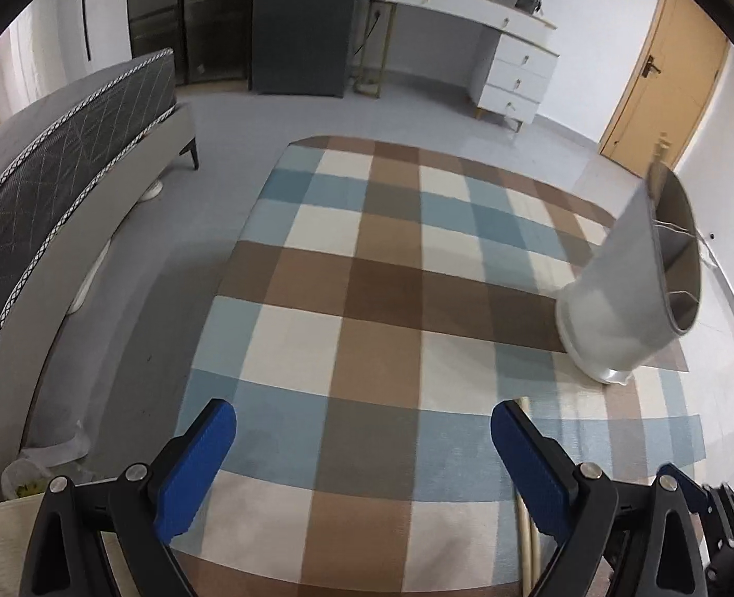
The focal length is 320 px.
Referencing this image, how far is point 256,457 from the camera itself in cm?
17.0

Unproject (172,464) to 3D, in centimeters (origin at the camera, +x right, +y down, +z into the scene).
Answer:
(-5.2, 4.3, 6.6)

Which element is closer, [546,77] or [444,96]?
[546,77]

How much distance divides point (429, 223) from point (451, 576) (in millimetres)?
307

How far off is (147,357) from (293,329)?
19.31 inches

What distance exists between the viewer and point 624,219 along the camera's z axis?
17.4cm

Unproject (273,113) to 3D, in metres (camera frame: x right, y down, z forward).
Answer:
(-0.402, -0.816, 1.194)

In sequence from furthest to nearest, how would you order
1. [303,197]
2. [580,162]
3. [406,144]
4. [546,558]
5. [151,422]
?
[580,162] → [406,144] → [151,422] → [303,197] → [546,558]

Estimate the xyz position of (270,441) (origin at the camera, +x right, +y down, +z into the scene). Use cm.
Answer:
(-6.0, 8.7, 17.8)

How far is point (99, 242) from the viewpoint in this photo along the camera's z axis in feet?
1.633

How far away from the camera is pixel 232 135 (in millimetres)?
1046

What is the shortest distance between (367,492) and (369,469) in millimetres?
15

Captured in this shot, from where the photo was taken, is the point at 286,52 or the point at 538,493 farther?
the point at 286,52

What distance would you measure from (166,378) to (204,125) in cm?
111.3

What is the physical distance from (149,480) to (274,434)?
0.130m

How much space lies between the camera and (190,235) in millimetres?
717

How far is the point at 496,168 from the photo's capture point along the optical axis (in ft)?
1.392

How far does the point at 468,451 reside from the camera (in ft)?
0.622

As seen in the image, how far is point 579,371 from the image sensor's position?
23.8 cm

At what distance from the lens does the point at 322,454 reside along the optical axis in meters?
0.178

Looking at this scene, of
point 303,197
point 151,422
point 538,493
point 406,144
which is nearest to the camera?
point 538,493

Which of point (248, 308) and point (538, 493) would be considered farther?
point (248, 308)

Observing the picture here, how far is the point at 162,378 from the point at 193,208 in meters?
0.492
